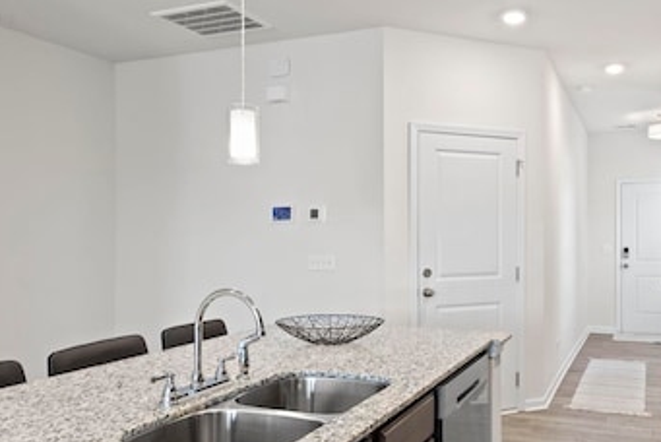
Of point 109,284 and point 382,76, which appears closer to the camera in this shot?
point 382,76

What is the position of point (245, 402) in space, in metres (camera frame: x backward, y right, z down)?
(-1.88, -0.25, 0.55)

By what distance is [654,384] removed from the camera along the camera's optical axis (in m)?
4.90

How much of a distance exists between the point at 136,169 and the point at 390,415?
421 cm

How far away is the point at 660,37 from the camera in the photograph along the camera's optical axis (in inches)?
156

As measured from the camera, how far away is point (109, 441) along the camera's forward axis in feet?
4.73

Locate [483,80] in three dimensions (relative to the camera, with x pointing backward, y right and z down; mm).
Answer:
(-4372, 1170, -1067)

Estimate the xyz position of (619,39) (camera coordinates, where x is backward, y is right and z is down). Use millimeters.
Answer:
(-4093, 2132, -1344)

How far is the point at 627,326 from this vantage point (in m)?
7.19

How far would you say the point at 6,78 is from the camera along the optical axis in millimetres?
4630

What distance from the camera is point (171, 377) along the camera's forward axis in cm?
175

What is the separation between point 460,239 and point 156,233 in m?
2.53

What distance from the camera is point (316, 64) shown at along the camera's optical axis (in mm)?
4494

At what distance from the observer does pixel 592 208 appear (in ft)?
24.8

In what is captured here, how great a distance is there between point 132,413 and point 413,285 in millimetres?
2801

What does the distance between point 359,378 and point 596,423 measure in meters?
2.85

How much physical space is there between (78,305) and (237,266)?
51.7 inches

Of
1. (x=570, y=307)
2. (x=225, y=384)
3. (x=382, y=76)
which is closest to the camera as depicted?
(x=225, y=384)

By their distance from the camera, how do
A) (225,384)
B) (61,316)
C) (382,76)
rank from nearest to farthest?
(225,384), (382,76), (61,316)

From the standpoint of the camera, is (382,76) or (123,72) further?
(123,72)

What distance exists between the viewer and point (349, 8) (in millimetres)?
3884

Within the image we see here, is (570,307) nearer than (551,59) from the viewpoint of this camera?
No

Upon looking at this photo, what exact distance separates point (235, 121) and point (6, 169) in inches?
111
